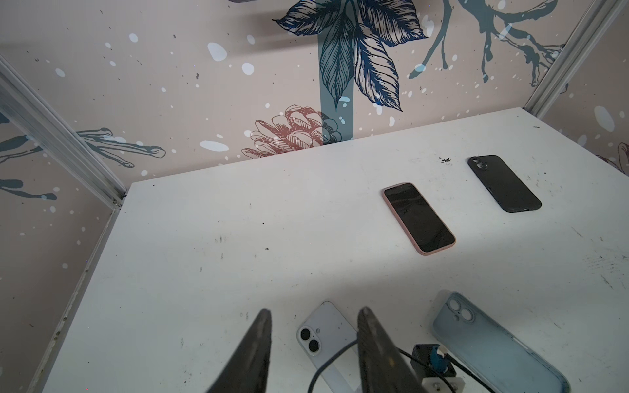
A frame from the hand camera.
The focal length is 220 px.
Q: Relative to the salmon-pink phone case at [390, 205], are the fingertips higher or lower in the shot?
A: Lower
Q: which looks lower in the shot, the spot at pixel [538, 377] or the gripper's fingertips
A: The spot at pixel [538, 377]
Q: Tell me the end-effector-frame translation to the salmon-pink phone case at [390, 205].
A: 16.3 cm to the right, 14.1 cm down, 33.3 cm forward
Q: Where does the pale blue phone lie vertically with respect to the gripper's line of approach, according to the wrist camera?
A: 23.2 cm down
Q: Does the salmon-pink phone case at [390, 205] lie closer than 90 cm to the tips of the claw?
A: Yes
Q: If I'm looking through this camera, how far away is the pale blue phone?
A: 29.2 cm
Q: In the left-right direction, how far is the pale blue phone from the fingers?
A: 25.4 cm to the right
